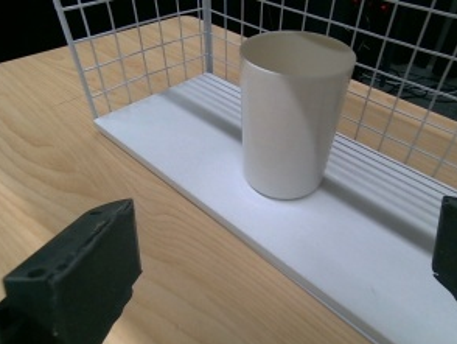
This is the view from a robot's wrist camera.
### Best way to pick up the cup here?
Grip gently around its sides

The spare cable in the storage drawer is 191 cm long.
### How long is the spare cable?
The spare cable is 191 cm long.

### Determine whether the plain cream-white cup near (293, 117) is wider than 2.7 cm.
yep

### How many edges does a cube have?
A cube has 12 edges.

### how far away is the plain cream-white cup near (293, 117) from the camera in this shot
20.5 cm

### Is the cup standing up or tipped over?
Standing upright

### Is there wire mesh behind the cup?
Yes, there is a wire grid behind it.

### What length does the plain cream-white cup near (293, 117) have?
11.8 cm

